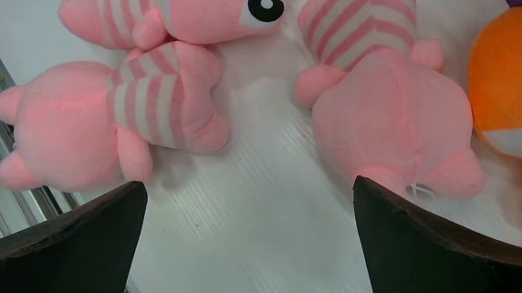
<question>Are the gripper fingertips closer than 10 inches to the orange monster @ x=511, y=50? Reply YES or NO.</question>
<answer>YES</answer>
